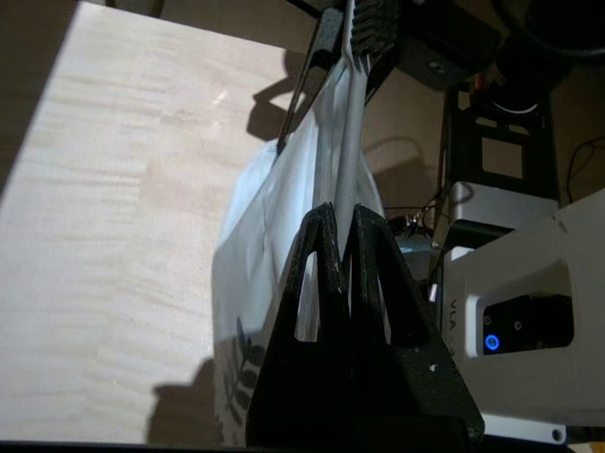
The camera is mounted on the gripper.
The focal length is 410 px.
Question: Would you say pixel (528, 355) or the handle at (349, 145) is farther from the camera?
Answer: pixel (528, 355)

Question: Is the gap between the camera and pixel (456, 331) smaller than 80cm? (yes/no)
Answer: yes

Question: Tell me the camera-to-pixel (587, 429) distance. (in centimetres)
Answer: 41.1

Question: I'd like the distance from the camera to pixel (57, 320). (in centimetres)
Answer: 24.1

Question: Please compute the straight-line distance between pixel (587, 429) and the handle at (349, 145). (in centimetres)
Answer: 46.1

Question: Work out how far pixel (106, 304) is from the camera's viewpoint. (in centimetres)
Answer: 25.0

